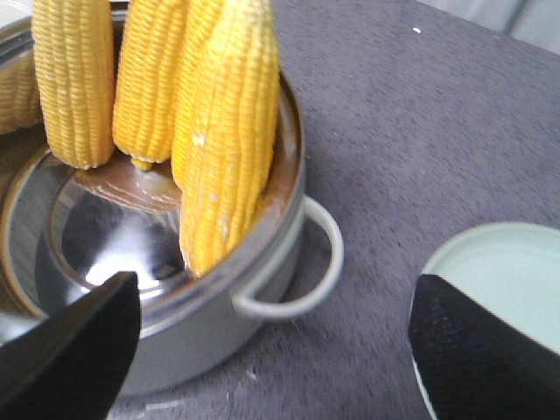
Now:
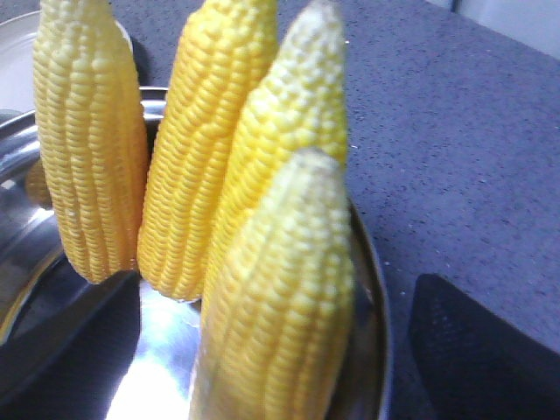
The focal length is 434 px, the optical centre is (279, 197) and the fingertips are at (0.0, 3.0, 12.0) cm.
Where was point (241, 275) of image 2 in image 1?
[219, 50]
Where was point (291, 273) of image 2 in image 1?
[247, 37]
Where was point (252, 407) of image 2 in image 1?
[232, 135]
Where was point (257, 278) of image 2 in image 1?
[228, 46]
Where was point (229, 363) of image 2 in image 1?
[217, 110]
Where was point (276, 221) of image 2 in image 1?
[235, 9]
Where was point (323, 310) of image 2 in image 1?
[264, 59]
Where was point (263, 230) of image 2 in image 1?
[228, 18]
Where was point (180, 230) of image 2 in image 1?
[152, 90]
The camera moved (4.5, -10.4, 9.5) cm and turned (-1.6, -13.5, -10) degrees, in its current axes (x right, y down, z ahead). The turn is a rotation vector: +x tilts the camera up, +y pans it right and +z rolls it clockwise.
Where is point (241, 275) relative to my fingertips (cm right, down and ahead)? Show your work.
Same point in image 1: (219, 50)
Lens distortion: small
With the camera's turn undone = (219, 50) rotated by (1.6, 13.5, 10) degrees = (349, 37)
Parallax in y = 37 - 275 = -238 px
Pixels from centre = 37 - 197 = -160 px
Depth = (focal length × move down - pixels from centre × move ahead) / parallax = (434 × (-10.4) - (-160) × 9.5) / (-238) = (-4513.6 - (-1520)) / (-238) = -2993.6 / (-238) = 12.6 cm
Right of the camera = (x - centre x) × depth / focal length = (241 - 279) × 12.6 / 434 = -1.1 cm
Down from the camera = (y - centre y) × depth / focal length = (275 - 197) × 12.6 / 434 = 2.3 cm
From the fingertips = (right, down, depth) - fingertips = (-1.1, 2.3, 12.6) - (0.0, 3.0, 12.0) = (-1.1, -0.7, 0.6) cm
Between the fingers? maybe
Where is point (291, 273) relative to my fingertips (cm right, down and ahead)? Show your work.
Same point in image 1: (247, 37)
Lens distortion: small
With the camera's turn undone = (247, 37) rotated by (1.6, 13.5, 10) degrees = (380, 26)
Parallax in y = 26 - 273 = -247 px
Pixels from centre = 26 - 197 = -171 px
Depth = (focal length × move down - pixels from centre × move ahead) / parallax = (434 × (-10.4) - (-171) × 9.5) / (-247) = (-4513.6 - (-1624.5)) / (-247) = -2889.1 / (-247) = 11.7 cm
Right of the camera = (x - centre x) × depth / focal length = (291 - 279) × 11.7 / 434 = 0.3 cm
Down from the camera = (y - centre y) × depth / focal length = (273 - 197) × 11.7 / 434 = 2.0 cm
From the fingertips = (right, down, depth) - fingertips = (0.3, 2.0, 11.7) - (0.0, 3.0, 12.0) = (0.3, -1.0, -0.3) cm
Between the fingers? maybe
